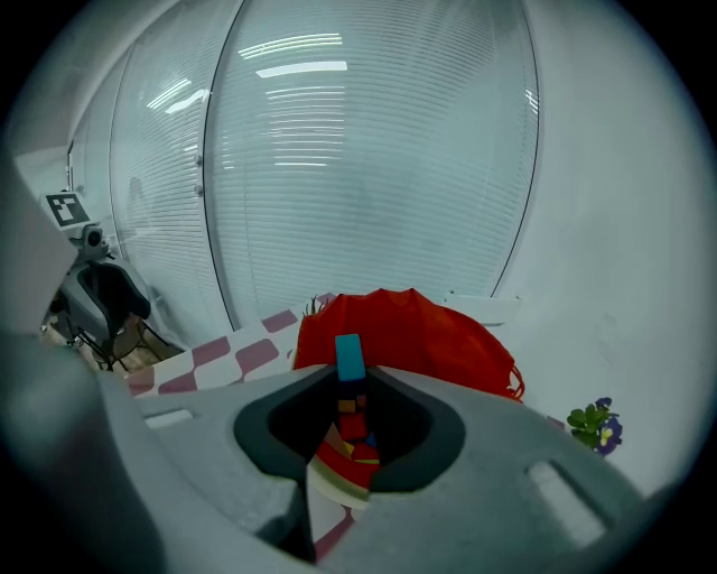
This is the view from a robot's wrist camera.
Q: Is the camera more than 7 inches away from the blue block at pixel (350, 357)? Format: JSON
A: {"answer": false}
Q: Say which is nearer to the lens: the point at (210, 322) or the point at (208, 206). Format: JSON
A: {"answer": "point at (208, 206)"}
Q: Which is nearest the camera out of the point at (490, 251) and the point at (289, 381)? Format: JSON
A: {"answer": "point at (289, 381)"}
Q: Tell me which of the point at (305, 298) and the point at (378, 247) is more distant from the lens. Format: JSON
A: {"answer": "point at (305, 298)"}
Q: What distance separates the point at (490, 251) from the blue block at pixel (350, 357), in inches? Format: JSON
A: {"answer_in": 24.4}
